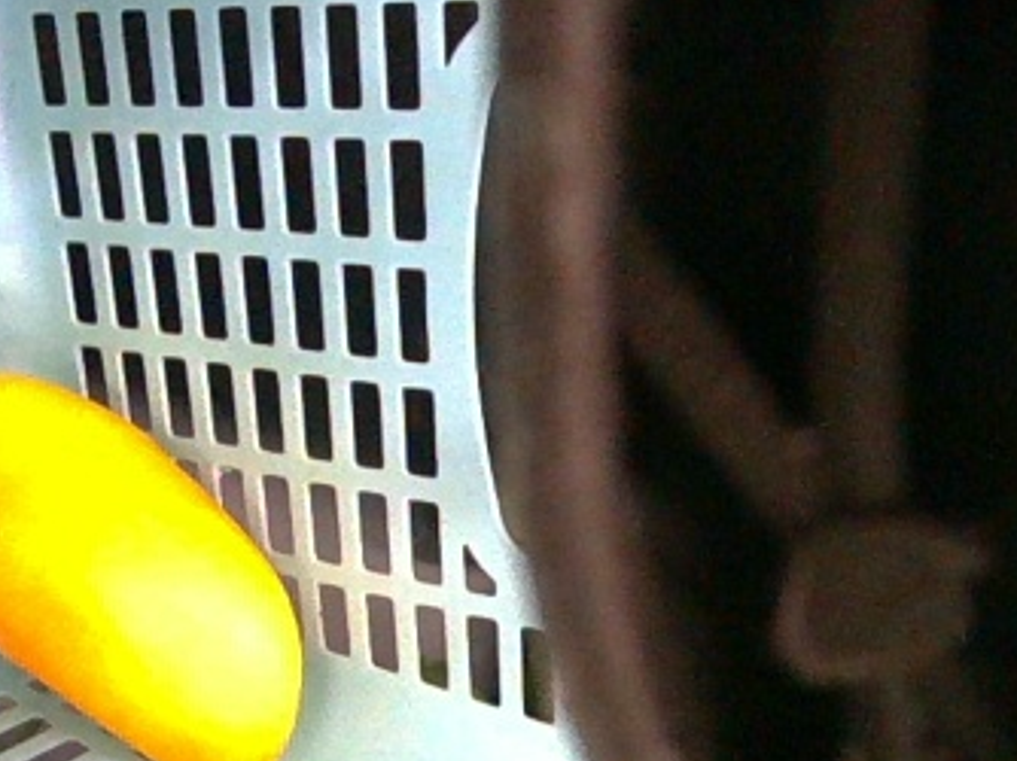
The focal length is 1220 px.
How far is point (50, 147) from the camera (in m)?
0.294
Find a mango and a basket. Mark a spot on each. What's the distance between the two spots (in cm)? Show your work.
Mango: pixel (105, 576), depth: about 27.3 cm
Basket: pixel (235, 141), depth: about 28.0 cm
Gap in the image plane: about 10.4 cm
Depth gap = 28.0 - 27.3 = 0.7 cm
Straight-line distance = sqrt(gap in the image plane^2 + depth gap^2) = sqrt(10.4^2 + 0.7^2) = 10.4 cm
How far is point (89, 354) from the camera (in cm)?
31.2
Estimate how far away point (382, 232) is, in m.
0.260
